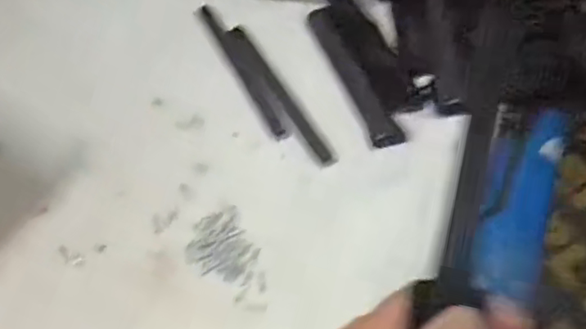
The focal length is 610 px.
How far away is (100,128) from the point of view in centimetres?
43.1

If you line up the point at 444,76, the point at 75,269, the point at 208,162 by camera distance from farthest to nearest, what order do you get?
the point at 444,76
the point at 208,162
the point at 75,269

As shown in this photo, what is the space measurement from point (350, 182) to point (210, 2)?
0.217 meters

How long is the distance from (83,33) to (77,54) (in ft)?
0.083

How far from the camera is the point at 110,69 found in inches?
18.18

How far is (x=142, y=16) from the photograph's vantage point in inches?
19.76

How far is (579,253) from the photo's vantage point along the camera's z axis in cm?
38.7

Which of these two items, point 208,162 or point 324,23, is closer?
point 208,162

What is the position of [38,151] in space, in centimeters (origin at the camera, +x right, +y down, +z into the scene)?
(-17.1, -0.9, 41.0)

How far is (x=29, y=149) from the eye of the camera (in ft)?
1.347

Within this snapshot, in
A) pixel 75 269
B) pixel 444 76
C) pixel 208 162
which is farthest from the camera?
pixel 444 76

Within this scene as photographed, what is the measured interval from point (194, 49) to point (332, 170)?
157mm

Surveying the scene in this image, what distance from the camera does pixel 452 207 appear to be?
394mm

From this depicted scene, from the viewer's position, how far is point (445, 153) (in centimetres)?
42.8

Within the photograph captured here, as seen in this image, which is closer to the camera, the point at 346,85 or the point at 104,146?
the point at 104,146

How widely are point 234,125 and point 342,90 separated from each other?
0.312 ft

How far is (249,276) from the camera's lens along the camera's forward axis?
366mm

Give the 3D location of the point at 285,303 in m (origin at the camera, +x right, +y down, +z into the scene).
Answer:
(-0.005, 0.081, 0.358)

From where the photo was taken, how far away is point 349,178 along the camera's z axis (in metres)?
0.419

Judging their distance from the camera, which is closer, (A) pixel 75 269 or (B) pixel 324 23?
(A) pixel 75 269

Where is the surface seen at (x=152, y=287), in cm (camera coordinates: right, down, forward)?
(-8.2, 7.2, 35.7)

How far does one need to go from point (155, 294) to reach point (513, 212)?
0.733 feet

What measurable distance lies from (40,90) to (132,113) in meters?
0.066
